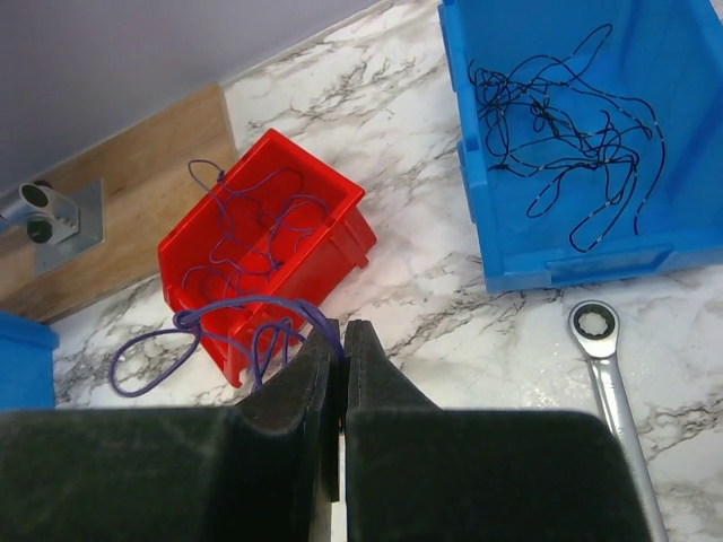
For this image, determine the depth of the surface at 655,499.
(1) 523 millimeters
(2) 1047 millimeters
(3) 262 millimeters
(4) 131 millimeters
-> 3
How far is the surface at 655,499 away from the surface at 46,230?
(1) 581 millimeters
(2) 279 millimeters
(3) 133 millimeters
-> 1
I want to know how far the surface at 322,263 is from the camera.
(1) 95 millimeters
(2) 181 millimeters
(3) 655 millimeters
(4) 345 millimeters
-> 4
Quick sanity check: the surface at 46,230 more than 250 millimeters out from the camera?
(1) No
(2) Yes
-> 2
Camera-to-surface at 3,124 range?
(1) 538 millimeters
(2) 142 millimeters
(3) 276 millimeters
(4) 73 millimeters
-> 1
Report the depth value at the surface at 334,180.
(1) 334 millimeters
(2) 1104 millimeters
(3) 741 millimeters
(4) 498 millimeters
-> 1
